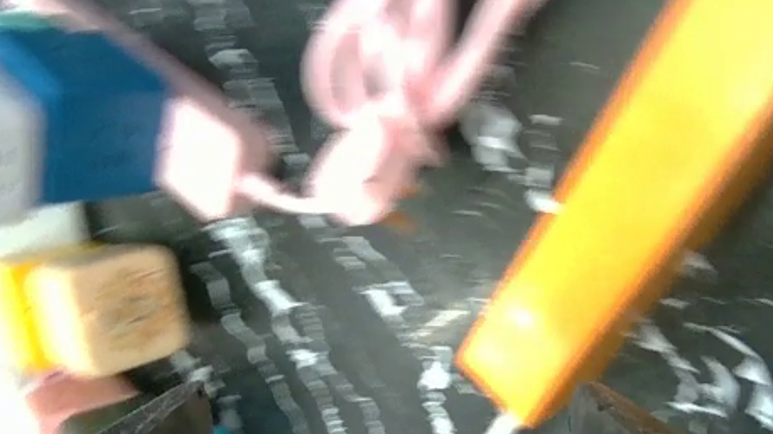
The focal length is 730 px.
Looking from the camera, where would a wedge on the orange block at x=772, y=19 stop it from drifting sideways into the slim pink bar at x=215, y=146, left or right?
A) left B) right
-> A
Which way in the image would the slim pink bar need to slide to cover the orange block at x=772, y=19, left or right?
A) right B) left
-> A
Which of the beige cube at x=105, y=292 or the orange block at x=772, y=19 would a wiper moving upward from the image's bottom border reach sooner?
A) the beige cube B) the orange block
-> A
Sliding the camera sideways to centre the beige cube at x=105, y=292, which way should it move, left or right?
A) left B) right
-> A
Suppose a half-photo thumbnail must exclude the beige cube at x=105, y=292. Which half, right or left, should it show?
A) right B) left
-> A
